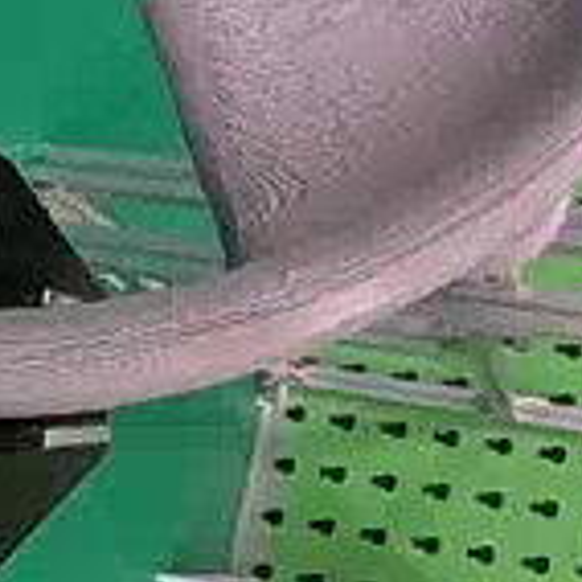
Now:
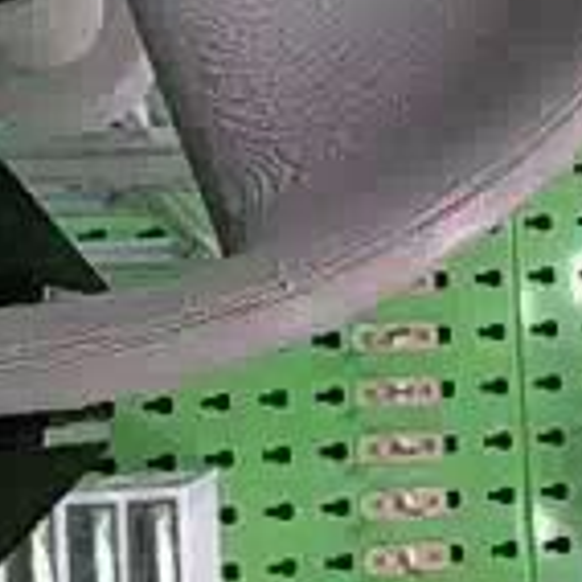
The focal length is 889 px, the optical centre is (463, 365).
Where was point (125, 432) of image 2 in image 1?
[388, 562]
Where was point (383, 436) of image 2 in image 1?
out of view
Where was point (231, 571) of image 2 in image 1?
out of view
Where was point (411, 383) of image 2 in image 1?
out of view
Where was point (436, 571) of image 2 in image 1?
out of view
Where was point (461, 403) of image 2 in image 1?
out of view
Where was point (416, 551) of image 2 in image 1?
out of view
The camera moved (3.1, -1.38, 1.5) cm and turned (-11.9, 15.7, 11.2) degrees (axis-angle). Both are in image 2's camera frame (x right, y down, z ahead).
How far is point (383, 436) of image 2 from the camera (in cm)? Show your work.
Same point in image 1: out of view, so can't triangulate
Depth by eye ≈ 79.7 cm
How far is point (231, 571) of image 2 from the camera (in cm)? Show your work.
Same point in image 1: out of view, so can't triangulate
Depth by eye ≈ 77.5 cm
